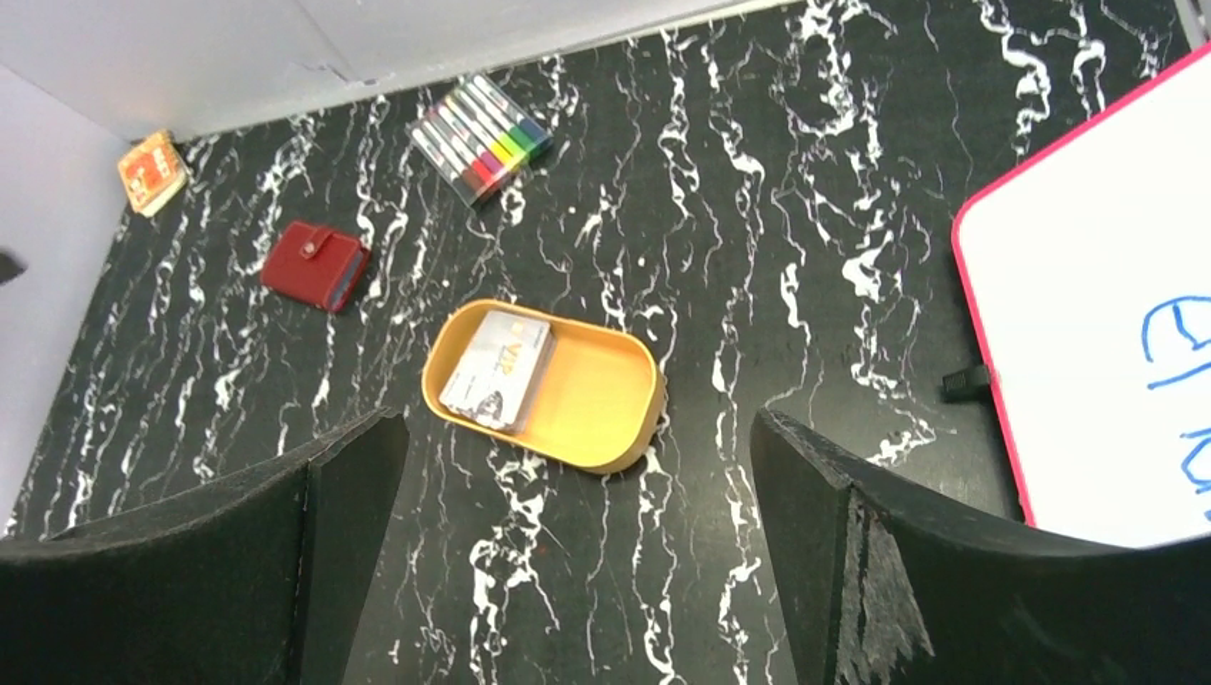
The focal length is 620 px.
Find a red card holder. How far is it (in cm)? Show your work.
Pixel: (317, 260)
Edge pixels: (301, 300), (329, 228)
Size in the image = √((329 − 301)² + (300 − 228)²) = 77 px
Physical size ≈ 7.8 cm
Distance = focal length × physical size ÷ size in the image = 620 × 7.8 ÷ 77 = 62.8 cm
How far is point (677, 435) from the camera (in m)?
0.460
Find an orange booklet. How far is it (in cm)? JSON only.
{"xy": [153, 171], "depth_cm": 77.5}
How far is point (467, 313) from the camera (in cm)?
51.0
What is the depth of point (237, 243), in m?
0.695
